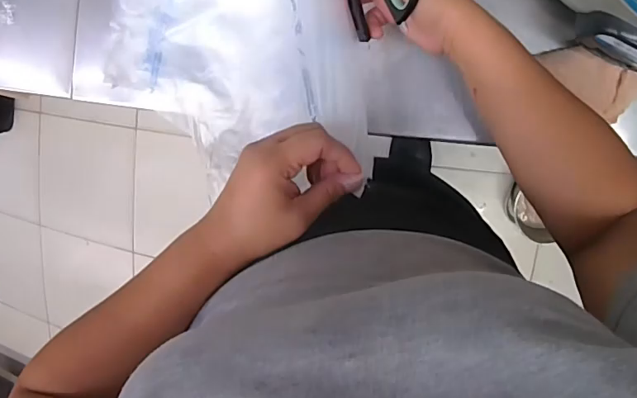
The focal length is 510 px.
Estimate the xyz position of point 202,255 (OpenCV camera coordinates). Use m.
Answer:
(-0.081, 0.041, 0.352)

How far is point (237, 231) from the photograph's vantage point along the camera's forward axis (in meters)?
0.350

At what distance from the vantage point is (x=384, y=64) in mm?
475

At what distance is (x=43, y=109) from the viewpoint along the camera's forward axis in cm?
152.7

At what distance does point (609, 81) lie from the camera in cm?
43.5

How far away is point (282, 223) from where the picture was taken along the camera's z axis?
0.352 metres

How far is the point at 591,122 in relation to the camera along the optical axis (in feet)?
1.113

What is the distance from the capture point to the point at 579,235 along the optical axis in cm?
34.6

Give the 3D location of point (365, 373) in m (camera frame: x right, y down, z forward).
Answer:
(0.019, 0.074, 0.204)

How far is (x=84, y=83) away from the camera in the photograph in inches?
22.00

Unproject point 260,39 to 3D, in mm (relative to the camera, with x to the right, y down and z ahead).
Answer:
(-57, -153, 472)

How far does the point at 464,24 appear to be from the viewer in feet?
1.188
